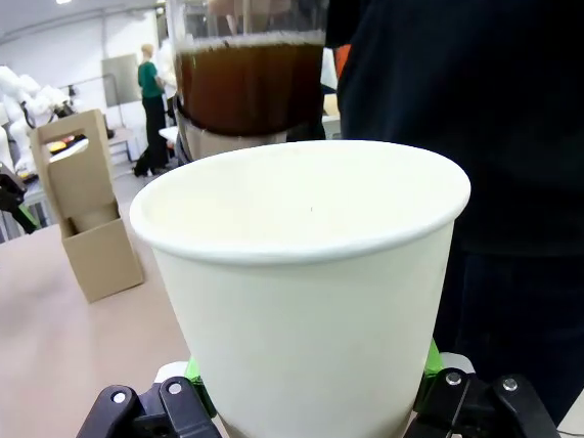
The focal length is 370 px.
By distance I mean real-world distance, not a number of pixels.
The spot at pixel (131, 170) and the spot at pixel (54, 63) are 2.47m apart.
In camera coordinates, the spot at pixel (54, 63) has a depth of 4.73m.
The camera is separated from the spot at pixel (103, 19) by 4.92m.
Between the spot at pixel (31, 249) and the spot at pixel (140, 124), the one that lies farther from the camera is the spot at pixel (140, 124).
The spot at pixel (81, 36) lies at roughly 4.82m from the camera.
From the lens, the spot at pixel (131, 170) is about 4.63m away.
